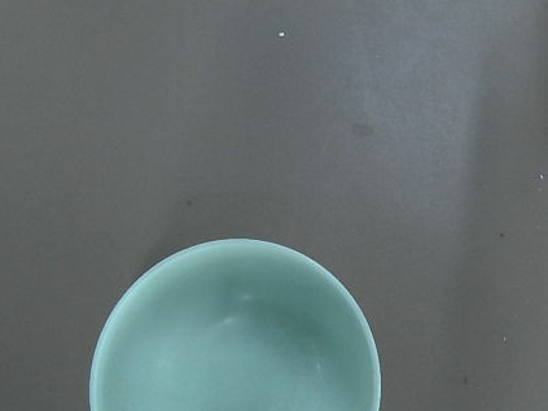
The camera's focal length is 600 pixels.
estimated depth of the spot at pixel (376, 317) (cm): 33.3
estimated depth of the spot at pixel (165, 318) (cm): 31.2
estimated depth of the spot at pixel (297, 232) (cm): 34.9
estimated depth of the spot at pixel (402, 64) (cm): 37.5
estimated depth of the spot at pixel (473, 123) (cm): 36.2
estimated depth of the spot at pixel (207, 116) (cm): 37.2
